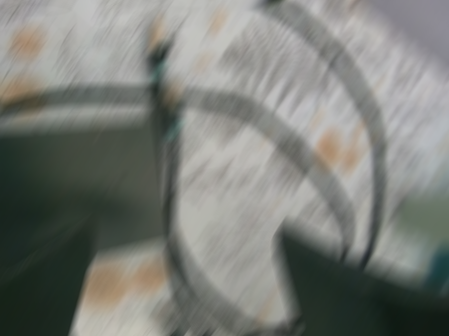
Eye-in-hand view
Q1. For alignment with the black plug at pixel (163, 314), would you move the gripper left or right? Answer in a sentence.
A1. Relative to the gripper, the black plug at pixel (163, 314) is on the left.

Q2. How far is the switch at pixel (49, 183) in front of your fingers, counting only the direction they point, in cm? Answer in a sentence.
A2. To be level with the switch at pixel (49, 183), the gripper must still advance 6 centimeters.

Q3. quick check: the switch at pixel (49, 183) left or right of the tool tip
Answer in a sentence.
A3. To grasp the switch at pixel (49, 183), the jaws have to slide left.

